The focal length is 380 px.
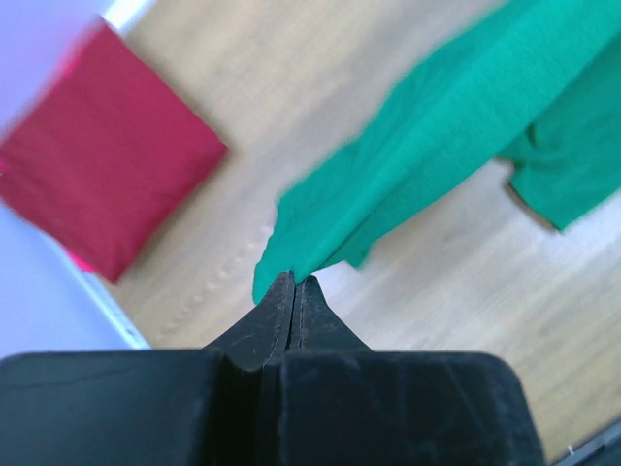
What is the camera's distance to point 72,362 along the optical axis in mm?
33

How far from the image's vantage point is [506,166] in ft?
1.286

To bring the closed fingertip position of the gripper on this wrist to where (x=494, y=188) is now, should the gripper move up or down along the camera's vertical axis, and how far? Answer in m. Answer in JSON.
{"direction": "up", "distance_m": 0.068}

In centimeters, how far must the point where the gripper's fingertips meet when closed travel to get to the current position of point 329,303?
28.9

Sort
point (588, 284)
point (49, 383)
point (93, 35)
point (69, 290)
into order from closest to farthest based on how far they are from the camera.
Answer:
point (49, 383) → point (588, 284) → point (93, 35) → point (69, 290)

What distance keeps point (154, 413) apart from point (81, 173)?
1.551ft

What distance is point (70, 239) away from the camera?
43.0cm

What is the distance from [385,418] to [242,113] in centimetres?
45.4

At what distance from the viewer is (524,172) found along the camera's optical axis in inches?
15.23

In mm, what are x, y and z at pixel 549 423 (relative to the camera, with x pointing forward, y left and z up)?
(393, -247, -194)

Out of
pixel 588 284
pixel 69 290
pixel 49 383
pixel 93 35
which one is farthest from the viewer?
pixel 69 290

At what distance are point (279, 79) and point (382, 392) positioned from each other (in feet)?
1.478

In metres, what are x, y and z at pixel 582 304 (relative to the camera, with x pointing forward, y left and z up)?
(0.383, -0.275, -0.067)

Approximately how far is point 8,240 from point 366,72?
19.48 inches

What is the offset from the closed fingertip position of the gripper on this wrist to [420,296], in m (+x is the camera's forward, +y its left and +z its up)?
(0.263, -0.123, -0.047)

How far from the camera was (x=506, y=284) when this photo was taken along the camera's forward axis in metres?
0.396

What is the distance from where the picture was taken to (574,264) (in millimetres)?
383

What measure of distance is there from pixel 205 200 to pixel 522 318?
37.7cm

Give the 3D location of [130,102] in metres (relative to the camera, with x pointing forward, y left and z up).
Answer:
(0.418, 0.203, 0.151)

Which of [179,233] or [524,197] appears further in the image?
[179,233]

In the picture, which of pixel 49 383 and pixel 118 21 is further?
pixel 118 21

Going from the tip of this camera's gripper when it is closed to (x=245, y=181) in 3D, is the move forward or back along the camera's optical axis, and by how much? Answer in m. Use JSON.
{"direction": "forward", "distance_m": 0.296}

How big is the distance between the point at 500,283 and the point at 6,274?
568 millimetres

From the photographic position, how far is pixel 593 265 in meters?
0.380

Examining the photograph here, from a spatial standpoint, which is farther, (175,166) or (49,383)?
(175,166)

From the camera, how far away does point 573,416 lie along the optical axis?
38.8cm

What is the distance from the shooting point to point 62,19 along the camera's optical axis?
16.94 inches
